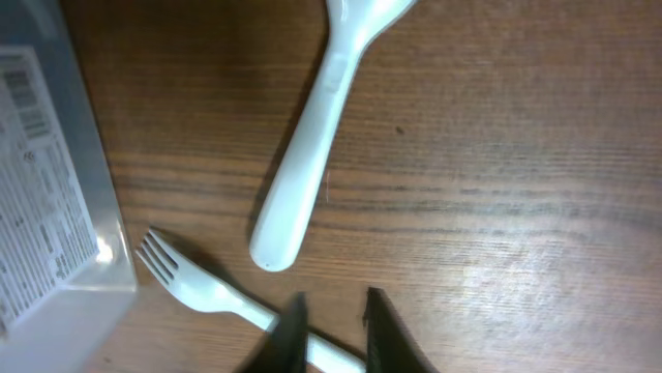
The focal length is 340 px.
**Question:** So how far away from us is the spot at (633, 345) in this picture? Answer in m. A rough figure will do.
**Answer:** Looks like 0.16 m.

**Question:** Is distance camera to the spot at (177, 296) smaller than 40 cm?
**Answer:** Yes

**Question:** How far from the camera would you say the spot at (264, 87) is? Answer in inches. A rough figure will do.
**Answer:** 5 in, roughly.

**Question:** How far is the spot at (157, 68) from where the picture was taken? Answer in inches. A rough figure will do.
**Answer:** It's roughly 5 in from the lens.

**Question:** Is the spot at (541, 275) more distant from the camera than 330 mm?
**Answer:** No

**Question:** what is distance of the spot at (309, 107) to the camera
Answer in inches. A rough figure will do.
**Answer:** Close to 5 in.

